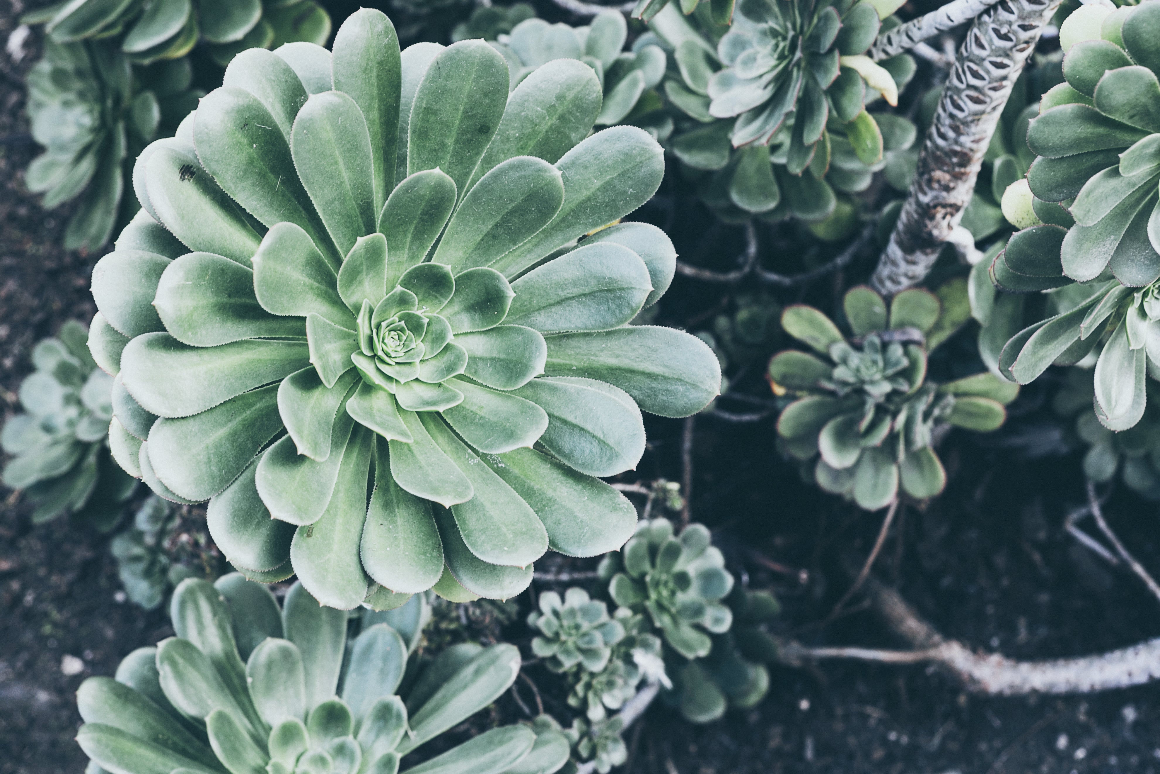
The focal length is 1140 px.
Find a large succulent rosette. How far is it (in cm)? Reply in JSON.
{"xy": [392, 316], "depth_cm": 37.1}
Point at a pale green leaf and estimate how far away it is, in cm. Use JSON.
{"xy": [202, 370], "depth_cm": 33.3}
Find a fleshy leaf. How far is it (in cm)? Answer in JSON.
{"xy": [339, 533], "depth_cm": 34.7}
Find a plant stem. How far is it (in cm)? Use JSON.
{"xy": [869, 559], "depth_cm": 53.9}
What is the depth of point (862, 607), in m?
0.578
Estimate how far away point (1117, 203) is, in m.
0.359
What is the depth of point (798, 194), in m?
0.495
